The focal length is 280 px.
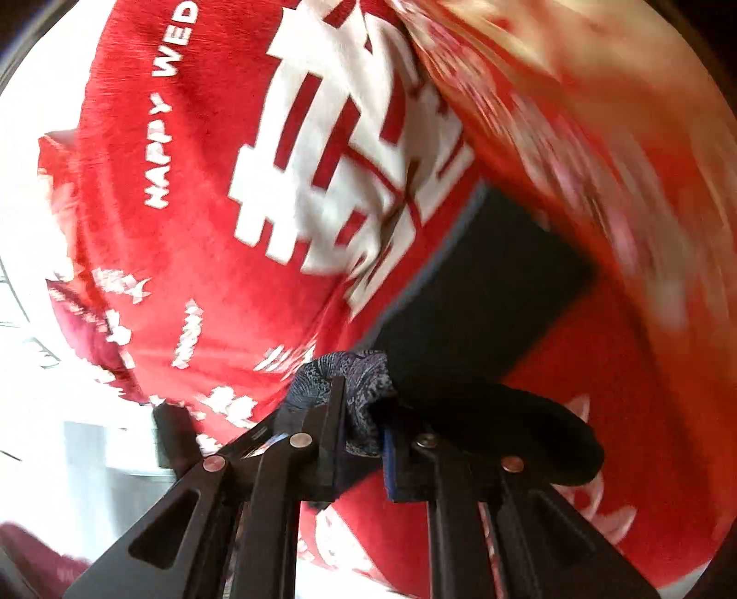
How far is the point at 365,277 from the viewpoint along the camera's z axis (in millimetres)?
397

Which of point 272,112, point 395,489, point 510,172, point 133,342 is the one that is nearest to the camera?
point 395,489

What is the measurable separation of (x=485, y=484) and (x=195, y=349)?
0.659 metres

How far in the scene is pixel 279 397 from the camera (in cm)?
70.7

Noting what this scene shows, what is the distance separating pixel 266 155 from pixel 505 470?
0.314 metres

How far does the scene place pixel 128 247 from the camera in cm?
36.8

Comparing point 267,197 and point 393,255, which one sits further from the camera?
point 393,255

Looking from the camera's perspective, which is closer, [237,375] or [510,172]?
[510,172]

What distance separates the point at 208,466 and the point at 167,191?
39.0 cm

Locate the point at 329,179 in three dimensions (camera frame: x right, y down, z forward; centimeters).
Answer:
(-3.3, -13.8, 26.5)

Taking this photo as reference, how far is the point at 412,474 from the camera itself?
0.067 meters

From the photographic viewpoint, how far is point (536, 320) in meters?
0.167

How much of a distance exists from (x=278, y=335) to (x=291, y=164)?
0.299 metres

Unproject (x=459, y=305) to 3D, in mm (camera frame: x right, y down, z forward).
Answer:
(81, -7, 228)

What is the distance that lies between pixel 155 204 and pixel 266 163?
0.212m

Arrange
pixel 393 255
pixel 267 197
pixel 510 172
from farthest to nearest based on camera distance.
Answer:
pixel 393 255, pixel 267 197, pixel 510 172

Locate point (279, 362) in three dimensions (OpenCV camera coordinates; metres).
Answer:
(-0.168, 0.100, 0.558)

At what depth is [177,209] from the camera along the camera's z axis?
0.318 m

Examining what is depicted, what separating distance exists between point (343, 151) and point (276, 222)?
4.53 inches

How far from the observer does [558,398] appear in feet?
0.469

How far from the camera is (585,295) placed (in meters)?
0.136

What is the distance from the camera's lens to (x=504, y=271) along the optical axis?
19.2 cm

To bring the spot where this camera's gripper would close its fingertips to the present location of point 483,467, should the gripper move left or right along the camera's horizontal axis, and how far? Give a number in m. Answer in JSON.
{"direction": "right", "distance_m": 0.033}

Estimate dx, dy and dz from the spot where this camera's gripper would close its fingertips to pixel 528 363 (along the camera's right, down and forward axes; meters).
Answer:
(0.114, -0.002, 0.039)

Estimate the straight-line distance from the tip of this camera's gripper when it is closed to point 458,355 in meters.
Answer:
0.123

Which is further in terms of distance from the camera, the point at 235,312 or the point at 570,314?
the point at 235,312

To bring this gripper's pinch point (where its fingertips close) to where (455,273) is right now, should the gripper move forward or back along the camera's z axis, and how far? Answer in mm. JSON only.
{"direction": "forward", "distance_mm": 103}
